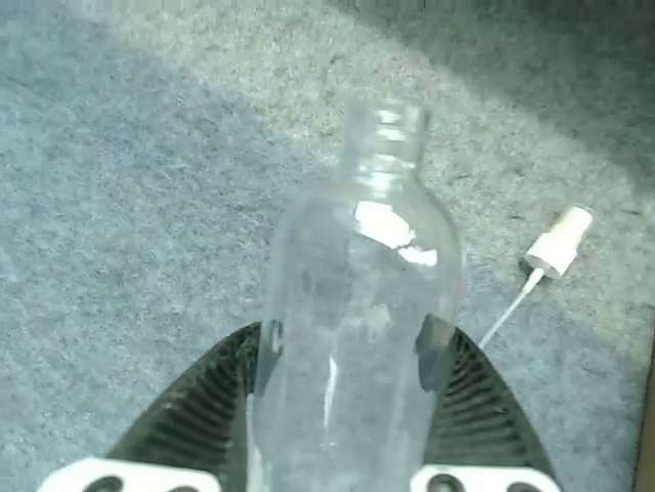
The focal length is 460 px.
**Question:** Can you tell how far pixel [431, 355] is from the camera in centimeters? Digits only.
**Answer:** 11.4

**Question:** What's the camera's distance to pixel [67, 442] in centimeters? Digits only.
**Answer:** 27.3

**Question:** the depth at pixel [463, 155] in centimeters? Digits only.
**Answer:** 27.9

